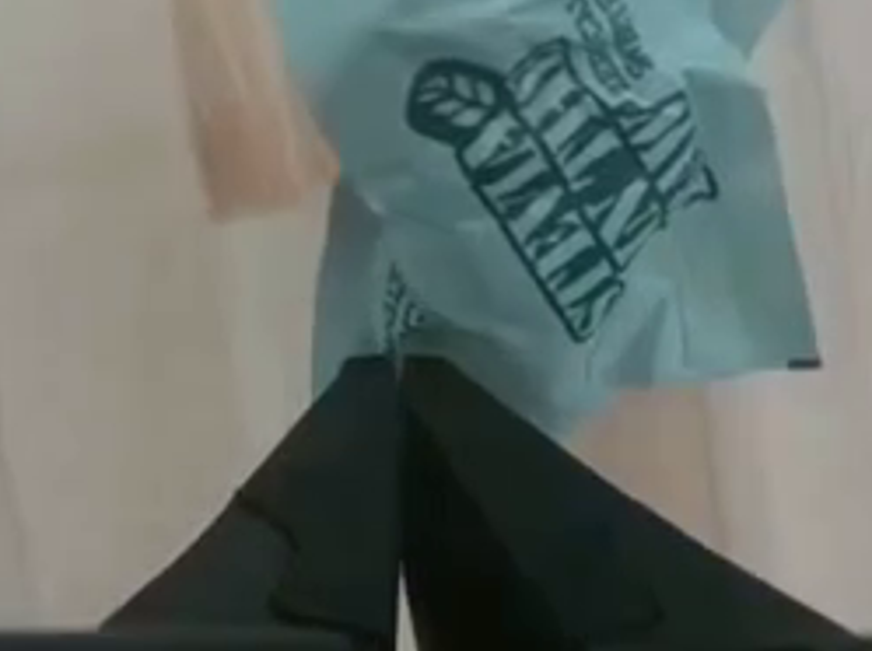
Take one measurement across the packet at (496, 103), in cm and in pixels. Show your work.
Physical size ≈ 4.4 cm
Edges: (319, 120), (755, 80)
Size in pixels = √((755 − 319)² + (120 − 80)²) = 438 px
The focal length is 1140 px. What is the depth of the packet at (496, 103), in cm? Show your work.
Distance from the camera = focal length × physical size ÷ size in pixels = 1140 × 4.4 ÷ 438 = 11.5 cm
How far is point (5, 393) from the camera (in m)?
0.199
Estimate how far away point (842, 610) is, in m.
0.195
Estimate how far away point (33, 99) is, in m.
0.196
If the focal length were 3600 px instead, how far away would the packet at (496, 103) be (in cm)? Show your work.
Distance from the camera = focal length × physical size ÷ size in pixels = 3600 × 4.4 ÷ 438 = 36.2 cm
